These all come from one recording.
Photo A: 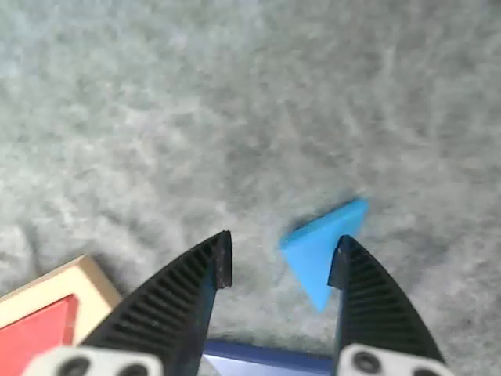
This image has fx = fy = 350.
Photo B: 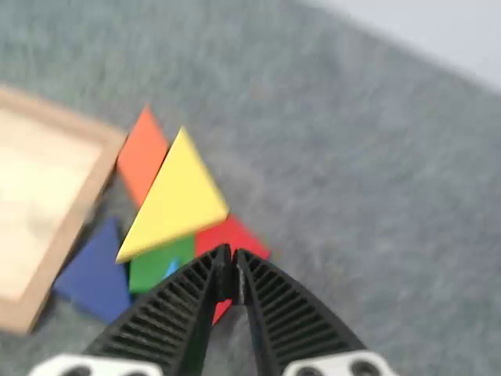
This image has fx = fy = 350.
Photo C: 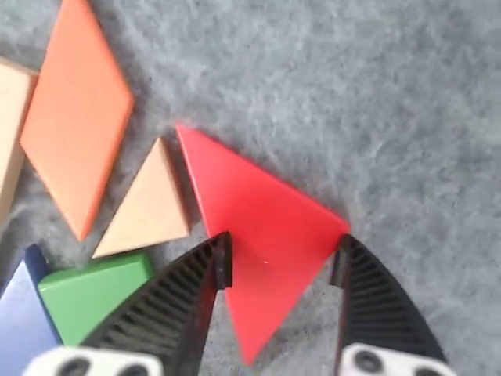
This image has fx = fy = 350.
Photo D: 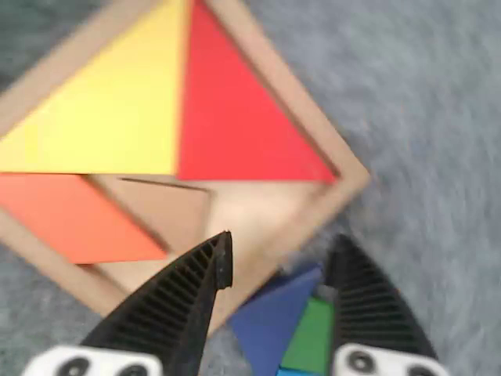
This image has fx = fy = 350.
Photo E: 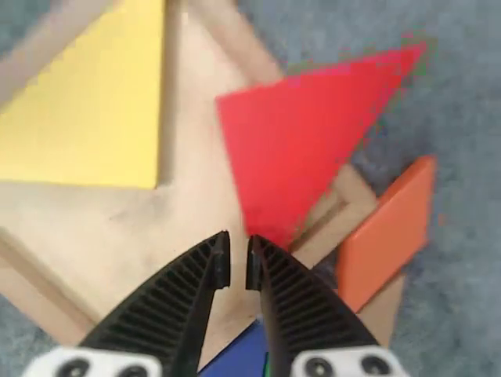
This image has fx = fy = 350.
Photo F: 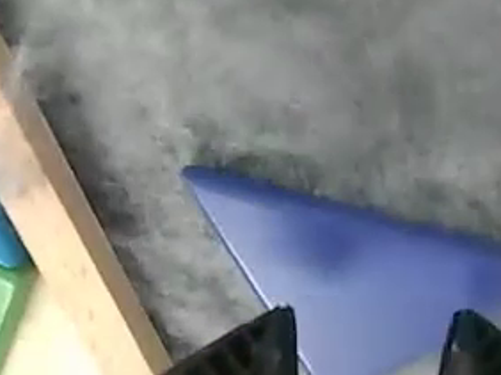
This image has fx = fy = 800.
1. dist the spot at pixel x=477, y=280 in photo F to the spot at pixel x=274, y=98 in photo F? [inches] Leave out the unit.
1.8
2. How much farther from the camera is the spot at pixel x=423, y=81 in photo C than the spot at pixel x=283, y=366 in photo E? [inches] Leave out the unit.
1.7
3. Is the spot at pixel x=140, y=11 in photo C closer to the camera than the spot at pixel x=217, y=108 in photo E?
yes
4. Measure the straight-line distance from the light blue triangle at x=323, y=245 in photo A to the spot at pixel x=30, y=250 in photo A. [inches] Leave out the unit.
4.7
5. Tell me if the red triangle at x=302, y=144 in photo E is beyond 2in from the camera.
yes
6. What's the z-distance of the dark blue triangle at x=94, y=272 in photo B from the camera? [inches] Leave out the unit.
7.3
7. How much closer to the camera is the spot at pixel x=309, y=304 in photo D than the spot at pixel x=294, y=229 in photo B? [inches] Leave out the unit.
2.9
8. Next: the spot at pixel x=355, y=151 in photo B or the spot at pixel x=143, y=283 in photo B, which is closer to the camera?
spot at pixel x=143, y=283 in photo B
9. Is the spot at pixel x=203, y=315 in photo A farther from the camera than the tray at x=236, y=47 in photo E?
no
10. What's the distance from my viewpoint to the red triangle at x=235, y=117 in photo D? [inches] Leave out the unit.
5.6
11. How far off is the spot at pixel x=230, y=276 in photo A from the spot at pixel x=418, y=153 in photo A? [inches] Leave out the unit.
3.0
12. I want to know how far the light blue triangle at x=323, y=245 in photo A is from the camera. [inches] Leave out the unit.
5.2
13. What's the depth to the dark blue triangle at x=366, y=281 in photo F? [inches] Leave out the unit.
5.5
